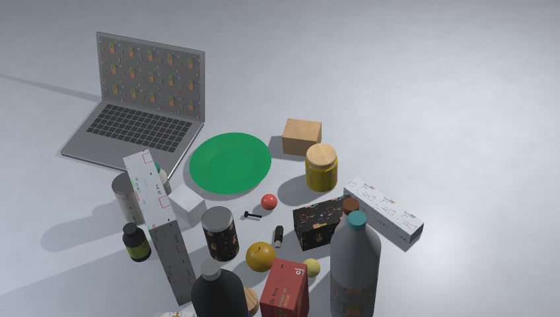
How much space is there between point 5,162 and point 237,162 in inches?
24.09

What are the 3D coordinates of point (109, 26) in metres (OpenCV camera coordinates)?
(-0.554, -0.430, 1.900)

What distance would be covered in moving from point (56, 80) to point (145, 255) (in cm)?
73.5

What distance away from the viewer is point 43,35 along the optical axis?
6.208 ft

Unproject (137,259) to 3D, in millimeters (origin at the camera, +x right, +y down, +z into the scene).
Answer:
(-313, 223, 1281)

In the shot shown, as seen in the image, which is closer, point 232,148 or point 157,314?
point 157,314

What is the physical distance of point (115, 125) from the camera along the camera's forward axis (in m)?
1.568

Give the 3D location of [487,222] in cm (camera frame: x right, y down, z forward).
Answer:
(46.3, 14.3, 129.8)

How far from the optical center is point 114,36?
5.036ft

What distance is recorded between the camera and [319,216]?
49.20 inches

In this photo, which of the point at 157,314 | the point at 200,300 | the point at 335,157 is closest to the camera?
the point at 200,300

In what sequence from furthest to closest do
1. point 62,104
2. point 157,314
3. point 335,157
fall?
point 62,104
point 335,157
point 157,314

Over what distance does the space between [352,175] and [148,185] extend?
1.772ft

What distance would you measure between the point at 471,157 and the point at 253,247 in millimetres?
593

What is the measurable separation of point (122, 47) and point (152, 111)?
185mm

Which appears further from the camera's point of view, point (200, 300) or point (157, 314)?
point (157, 314)

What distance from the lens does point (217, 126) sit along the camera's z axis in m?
1.558

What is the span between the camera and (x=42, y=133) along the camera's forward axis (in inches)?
62.33

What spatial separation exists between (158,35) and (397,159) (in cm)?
88.1

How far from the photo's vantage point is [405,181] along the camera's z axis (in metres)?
1.391

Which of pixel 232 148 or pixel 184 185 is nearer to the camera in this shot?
pixel 184 185

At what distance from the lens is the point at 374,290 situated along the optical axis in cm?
107.8

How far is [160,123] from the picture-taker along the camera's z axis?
1.562 meters
